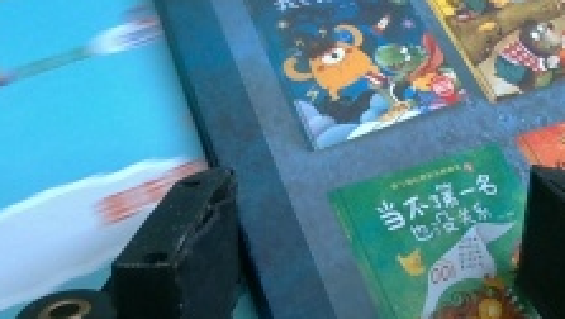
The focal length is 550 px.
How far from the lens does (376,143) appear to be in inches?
4.11

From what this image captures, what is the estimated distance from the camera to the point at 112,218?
0.111 metres

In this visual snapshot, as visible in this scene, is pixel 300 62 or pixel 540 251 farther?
pixel 300 62

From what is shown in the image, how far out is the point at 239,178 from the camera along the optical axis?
0.326 ft

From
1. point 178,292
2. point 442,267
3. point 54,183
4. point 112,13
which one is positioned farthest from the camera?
point 112,13

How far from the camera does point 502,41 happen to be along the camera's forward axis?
127 millimetres

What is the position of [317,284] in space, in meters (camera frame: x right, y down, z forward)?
(0.007, 0.024, 0.103)

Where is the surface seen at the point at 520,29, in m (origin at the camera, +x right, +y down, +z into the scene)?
(0.058, -0.032, 0.131)

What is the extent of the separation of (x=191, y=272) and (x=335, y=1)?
8.2cm

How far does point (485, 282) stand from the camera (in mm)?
92

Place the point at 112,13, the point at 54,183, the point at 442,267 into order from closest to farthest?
the point at 442,267
the point at 54,183
the point at 112,13

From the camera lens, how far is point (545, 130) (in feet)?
0.364

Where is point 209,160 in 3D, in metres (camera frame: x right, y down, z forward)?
(-0.014, 0.000, 0.106)

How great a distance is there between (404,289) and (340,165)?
2.5 centimetres

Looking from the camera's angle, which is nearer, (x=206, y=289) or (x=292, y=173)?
(x=206, y=289)

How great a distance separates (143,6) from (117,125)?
3.3 centimetres

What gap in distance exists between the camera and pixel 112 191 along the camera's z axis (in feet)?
0.374

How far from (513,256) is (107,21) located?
0.348 feet

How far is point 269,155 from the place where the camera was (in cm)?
10.2

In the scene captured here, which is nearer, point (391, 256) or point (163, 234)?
point (163, 234)

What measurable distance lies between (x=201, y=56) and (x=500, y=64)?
2.61 inches

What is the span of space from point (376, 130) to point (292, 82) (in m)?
0.020

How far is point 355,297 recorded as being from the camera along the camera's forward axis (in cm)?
10.2
